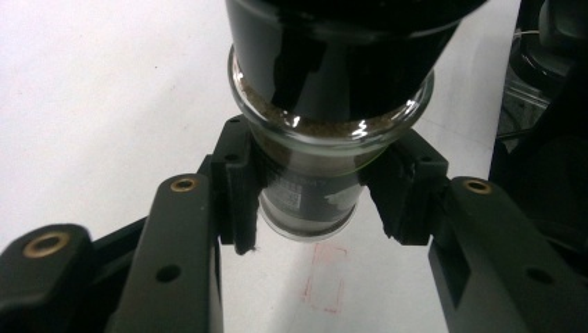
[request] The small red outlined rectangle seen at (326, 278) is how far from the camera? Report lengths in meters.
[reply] 0.212m
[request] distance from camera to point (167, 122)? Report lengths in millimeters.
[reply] 255mm
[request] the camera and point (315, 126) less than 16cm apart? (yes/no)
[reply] Yes
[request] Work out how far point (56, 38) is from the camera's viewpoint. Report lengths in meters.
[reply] 0.283m
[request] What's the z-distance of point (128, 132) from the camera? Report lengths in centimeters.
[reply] 24.8cm
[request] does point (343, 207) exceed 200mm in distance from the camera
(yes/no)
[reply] No
